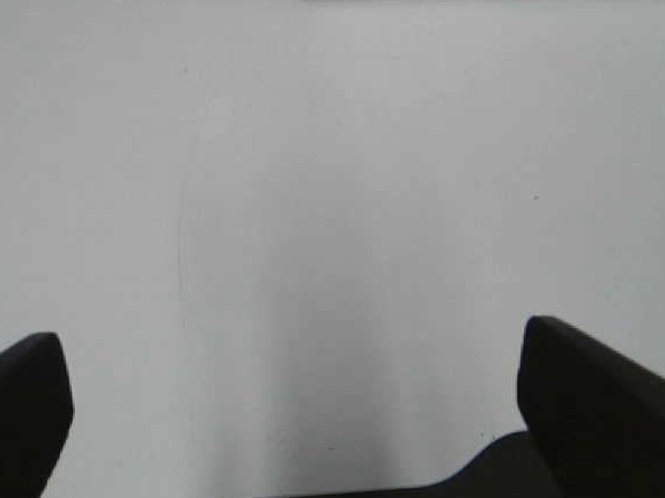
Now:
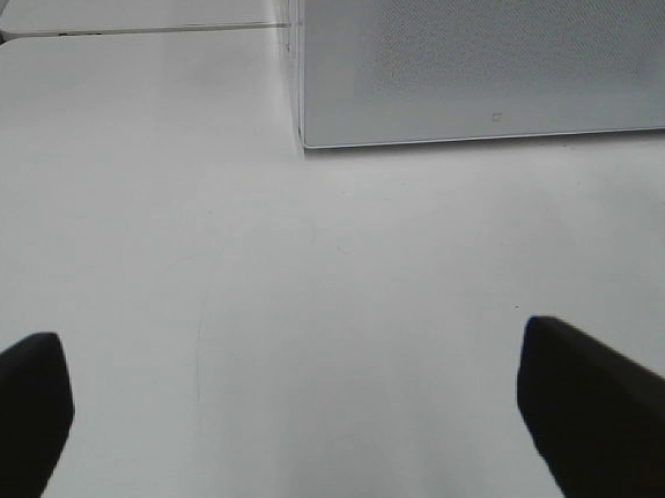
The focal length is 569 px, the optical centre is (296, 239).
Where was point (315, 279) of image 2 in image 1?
[310, 159]
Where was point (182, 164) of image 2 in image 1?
[150, 3]
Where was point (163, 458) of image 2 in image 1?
[144, 361]
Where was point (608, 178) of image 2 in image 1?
[660, 38]
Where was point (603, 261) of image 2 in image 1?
[640, 144]
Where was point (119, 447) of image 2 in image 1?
[95, 349]
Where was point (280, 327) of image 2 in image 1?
[270, 217]
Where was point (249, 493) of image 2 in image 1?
[236, 400]
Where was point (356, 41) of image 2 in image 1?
out of view
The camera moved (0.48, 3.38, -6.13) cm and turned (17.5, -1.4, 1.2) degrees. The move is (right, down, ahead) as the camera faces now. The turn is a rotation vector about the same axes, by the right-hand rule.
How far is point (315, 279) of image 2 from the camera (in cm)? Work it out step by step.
Match in image 1: (310, 159)
Lens distortion: small
Corrected for the turn = (310, 159) rotated by (-17.5, 1.4, -1.2) degrees = (324, 334)
Shift in y = 334 − 279 = 55 px
Pixels from centre = 334 − 239 = 95 px
Depth = (focal length × move down − pixels from centre × move ahead) ÷ shift = (569 × 3.38 − 95 × (-6.13)) ÷ 55 = (1923.22 − (-582.35)) ÷ 55 = 2505.57 ÷ 55 = 45.6 cm
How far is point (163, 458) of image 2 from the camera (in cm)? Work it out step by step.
Match in image 1: (144, 361)
Lens distortion: small
Corrected for the turn = (144, 361) rotated by (-17.5, 1.4, -1.2) degrees = (146, 564)
Shift in y = 564 − 458 = 106 px
Pixels from centre = 564 − 239 = 325 px
Depth = (focal length × move down − pixels from centre × move ahead) ÷ shift = (569 × 3.38 − 325 × (-6.13)) ÷ 106 = (1923.22 − (-1992.25)) ÷ 106 = 3915.47 ÷ 106 = 36.9 cm
